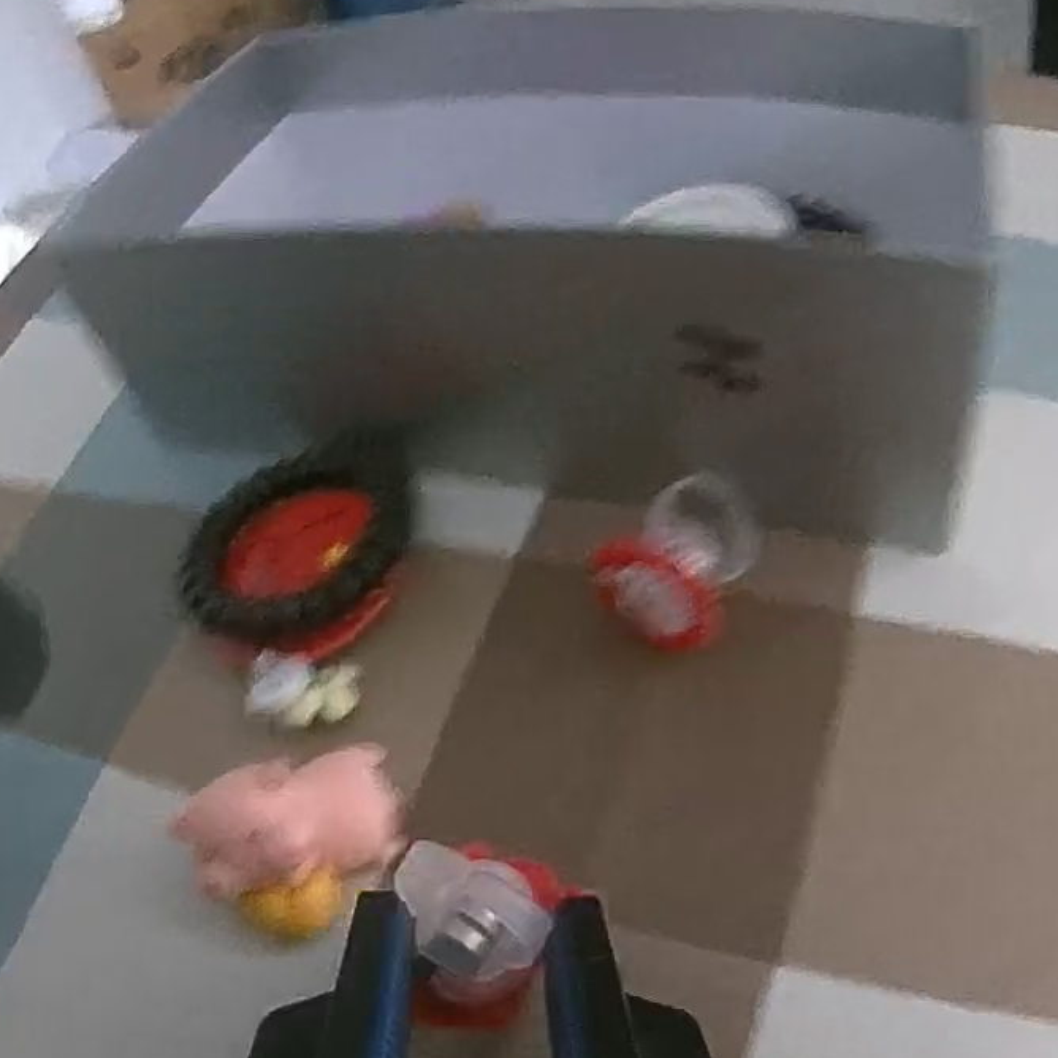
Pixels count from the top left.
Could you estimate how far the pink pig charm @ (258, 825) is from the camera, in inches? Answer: It's roughly 5.5in from the lens.
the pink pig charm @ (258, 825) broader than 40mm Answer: no
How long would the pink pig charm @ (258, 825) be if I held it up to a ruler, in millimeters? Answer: My estimate is 34mm.
